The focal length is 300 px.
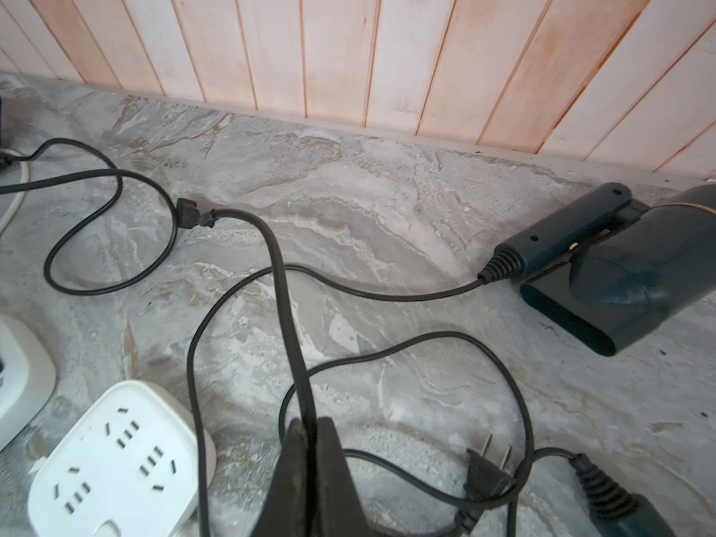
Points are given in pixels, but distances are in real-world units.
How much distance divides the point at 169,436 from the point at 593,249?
0.336m

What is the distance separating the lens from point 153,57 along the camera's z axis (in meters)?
0.345

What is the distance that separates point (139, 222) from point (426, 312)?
30.2 centimetres

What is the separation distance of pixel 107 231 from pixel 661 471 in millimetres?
500

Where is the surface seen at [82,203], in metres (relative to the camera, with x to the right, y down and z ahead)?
(-0.308, -0.068, 0.292)

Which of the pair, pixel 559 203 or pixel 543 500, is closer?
pixel 543 500

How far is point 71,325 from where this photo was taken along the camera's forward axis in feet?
0.789

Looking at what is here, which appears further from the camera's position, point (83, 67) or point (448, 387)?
point (83, 67)

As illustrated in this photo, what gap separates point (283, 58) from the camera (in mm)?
327

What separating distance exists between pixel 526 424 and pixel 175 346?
28.3cm

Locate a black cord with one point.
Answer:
[281,283]

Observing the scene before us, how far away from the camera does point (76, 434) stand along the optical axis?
184 millimetres

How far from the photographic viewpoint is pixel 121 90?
385 mm

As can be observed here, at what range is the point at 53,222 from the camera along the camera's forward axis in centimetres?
28.0

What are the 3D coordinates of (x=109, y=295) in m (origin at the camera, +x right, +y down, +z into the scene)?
(-0.237, 0.024, 0.255)

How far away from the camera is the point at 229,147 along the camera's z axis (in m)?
0.338

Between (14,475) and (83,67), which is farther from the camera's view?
(83,67)

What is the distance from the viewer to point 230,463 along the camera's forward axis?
214 mm
